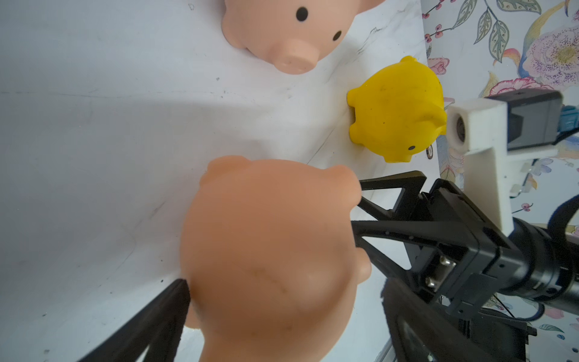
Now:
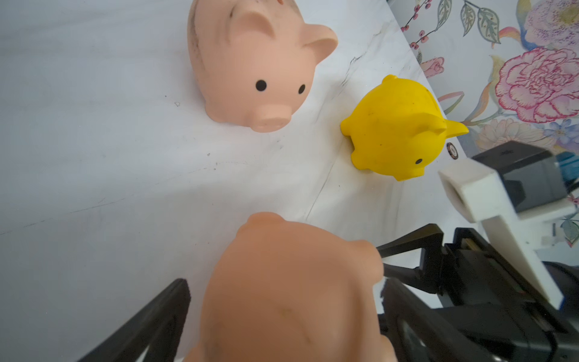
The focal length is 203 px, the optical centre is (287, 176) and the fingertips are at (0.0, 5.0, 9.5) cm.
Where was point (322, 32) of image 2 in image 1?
out of view
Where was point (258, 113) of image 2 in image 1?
[287, 47]
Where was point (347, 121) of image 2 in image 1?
[355, 91]
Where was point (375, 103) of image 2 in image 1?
[389, 80]
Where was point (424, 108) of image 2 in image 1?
[432, 99]
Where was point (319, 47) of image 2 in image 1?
out of view
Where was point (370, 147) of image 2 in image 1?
[373, 122]
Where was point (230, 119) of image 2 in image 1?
[252, 45]
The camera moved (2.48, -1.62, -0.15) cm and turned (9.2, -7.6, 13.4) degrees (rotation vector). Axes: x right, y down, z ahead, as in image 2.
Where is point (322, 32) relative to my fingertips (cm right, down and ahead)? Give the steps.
In image 1: out of view, so can't triangulate
Estimated depth ≈ 14.2 cm
Right of the camera ≈ 2.5 cm
Down from the camera ≈ -9.4 cm
From the fingertips = (right, down, depth) - fingertips = (2.5, -9.4, 14.2) - (0.0, 5.0, 9.5) = (2.5, -14.4, 4.7) cm
Is that point where the fingertips would close? no
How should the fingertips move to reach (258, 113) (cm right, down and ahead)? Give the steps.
In image 1: (287, 47)
Lens distortion: small
Corrected for the turn = (287, 47) rotated by (-9.2, 7.6, -13.4) degrees = (289, 89)
Disparity in x = 289 - 258 = 31 px
Pixels from centre = 289 - 287 = 2 px
Depth = (focal length * move right - pixels from centre * move ahead) / disparity = (203 * 2.48 - 2 * (-0.15)) / 31 = (503.44 - (-0.3)) / 31 = 503.74 / 31 = 16.2 cm
Right of the camera ≈ -2.3 cm
Down from the camera ≈ -4.7 cm
From the fingertips = (right, down, depth) - fingertips = (-2.3, -4.7, 16.2) - (0.0, 5.0, 9.5) = (-2.3, -9.7, 6.7) cm
Is that point where the fingertips would close? no
